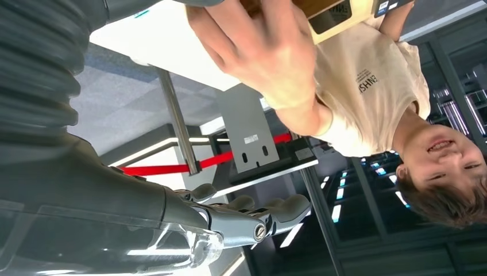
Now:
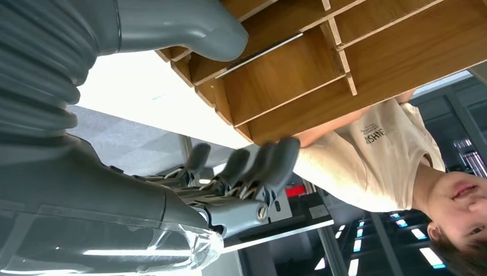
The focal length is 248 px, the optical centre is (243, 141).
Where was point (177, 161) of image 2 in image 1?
[163, 120]
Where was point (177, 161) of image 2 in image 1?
[164, 120]
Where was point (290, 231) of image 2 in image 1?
[275, 173]
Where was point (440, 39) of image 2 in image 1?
out of view
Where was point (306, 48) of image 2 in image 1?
out of view
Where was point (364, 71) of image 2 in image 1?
out of view
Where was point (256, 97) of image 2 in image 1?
out of view
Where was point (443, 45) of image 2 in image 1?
out of view
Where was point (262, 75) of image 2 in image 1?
out of view
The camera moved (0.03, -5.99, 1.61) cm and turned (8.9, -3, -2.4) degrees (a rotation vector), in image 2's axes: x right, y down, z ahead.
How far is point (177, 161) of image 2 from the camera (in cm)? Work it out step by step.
Same point in image 1: (163, 120)
Lens distortion: small
With the camera's turn undone = (163, 120) rotated by (-8.9, 3, 2.4) degrees = (177, 156)
Shift in y = 156 - 161 = -5 px, too small to triangulate
Depth ≈ 298.7 cm
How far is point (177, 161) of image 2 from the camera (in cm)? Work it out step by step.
Same point in image 1: (164, 120)
Lens distortion: small
With the camera's turn undone = (164, 120) rotated by (-8.9, 3, 2.4) degrees = (178, 156)
Shift in y = 156 - 161 = -5 px, too small to triangulate
Depth ≈ 301.6 cm
